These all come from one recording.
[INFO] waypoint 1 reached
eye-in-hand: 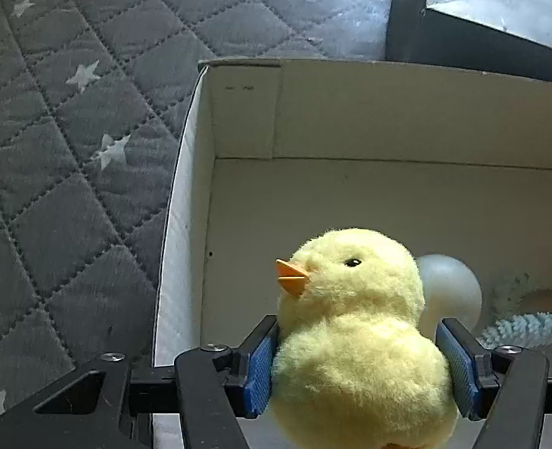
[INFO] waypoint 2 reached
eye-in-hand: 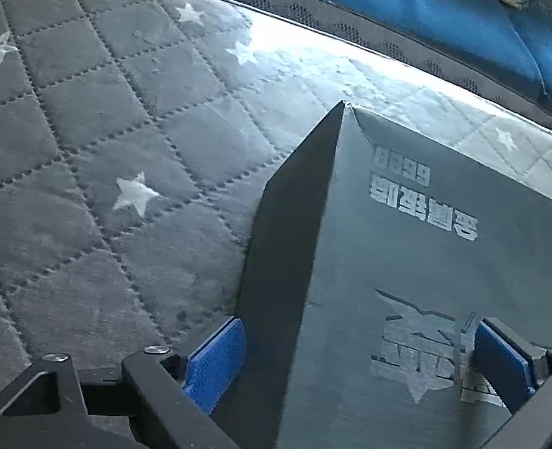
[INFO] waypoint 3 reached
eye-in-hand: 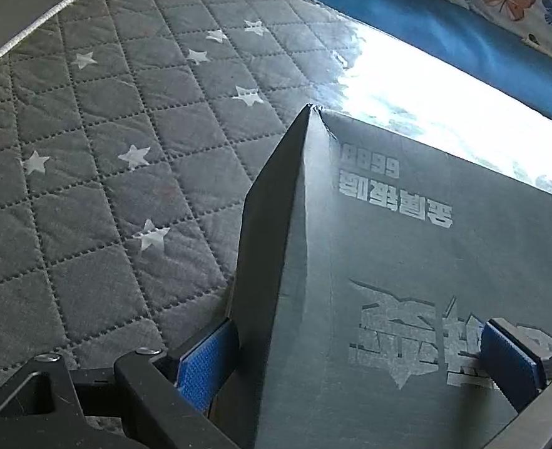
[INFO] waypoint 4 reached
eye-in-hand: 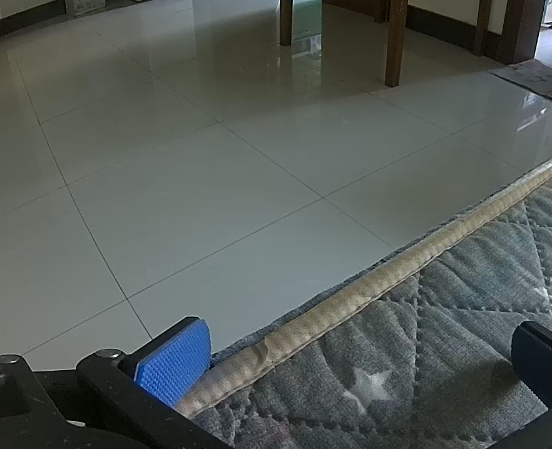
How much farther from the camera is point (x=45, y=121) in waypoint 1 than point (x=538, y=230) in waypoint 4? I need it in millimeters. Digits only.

72

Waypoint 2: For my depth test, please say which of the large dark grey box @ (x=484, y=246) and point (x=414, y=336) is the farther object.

large dark grey box @ (x=484, y=246)

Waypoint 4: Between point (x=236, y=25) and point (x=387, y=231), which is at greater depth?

point (x=236, y=25)

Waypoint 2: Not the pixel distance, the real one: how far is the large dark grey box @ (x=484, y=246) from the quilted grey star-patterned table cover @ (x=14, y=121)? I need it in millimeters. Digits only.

228

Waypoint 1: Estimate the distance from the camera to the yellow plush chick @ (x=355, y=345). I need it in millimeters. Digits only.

114

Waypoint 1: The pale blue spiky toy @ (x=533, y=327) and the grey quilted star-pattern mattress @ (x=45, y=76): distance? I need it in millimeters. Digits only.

318

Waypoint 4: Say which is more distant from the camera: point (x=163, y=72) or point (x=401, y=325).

point (x=163, y=72)

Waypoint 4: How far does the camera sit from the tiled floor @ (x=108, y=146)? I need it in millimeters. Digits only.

1593

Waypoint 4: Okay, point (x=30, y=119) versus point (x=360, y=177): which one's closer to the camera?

point (x=360, y=177)

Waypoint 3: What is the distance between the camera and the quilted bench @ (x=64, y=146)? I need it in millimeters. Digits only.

318

